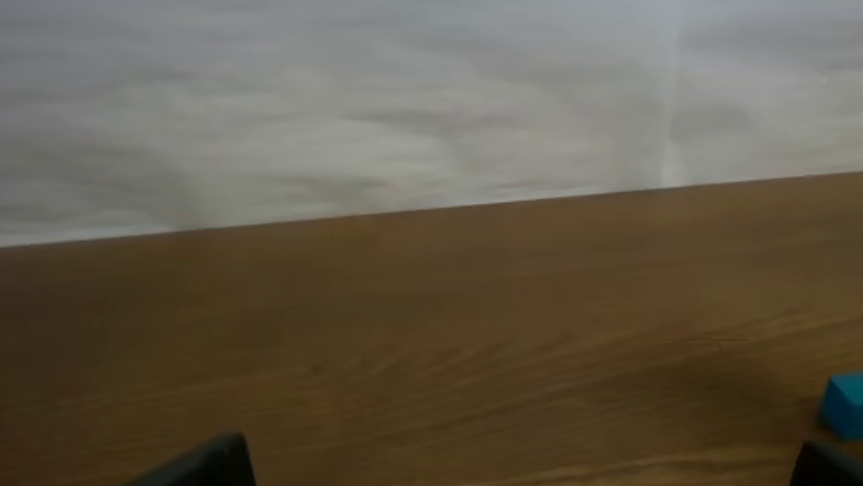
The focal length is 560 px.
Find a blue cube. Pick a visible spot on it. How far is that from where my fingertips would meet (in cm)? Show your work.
Where the fingertips would meet: at (516, 473), depth: about 9.6 cm
Blue cube: at (860, 402), depth: about 31.3 cm
Ahead = object depth - fingertip depth = 31.3 - 9.6 = 21.7 cm
Right of the fingertips: about 19.4 cm
Down from the fingertips: about 4.1 cm
Straight-line distance = sqrt(ahead^2 + right^2 + down^2) = sqrt(21.7^2 + 19.4^2 + 4.1^2) = 29.4 cm
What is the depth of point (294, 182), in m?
0.601
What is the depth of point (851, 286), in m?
0.460
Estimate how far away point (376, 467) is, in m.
0.317
